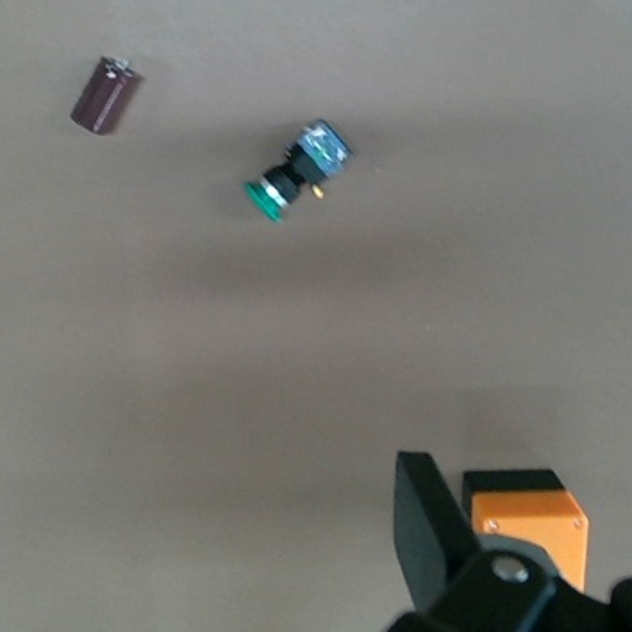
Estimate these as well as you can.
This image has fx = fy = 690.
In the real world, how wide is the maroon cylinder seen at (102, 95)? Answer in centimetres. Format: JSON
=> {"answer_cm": 3.3}
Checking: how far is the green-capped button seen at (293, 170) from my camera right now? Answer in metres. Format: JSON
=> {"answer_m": 0.507}
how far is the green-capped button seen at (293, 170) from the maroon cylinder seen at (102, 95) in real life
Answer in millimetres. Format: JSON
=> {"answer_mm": 148}
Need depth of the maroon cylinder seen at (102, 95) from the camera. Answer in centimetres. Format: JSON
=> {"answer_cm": 49.7}
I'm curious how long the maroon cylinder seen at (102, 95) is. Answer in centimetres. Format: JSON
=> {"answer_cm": 5.6}
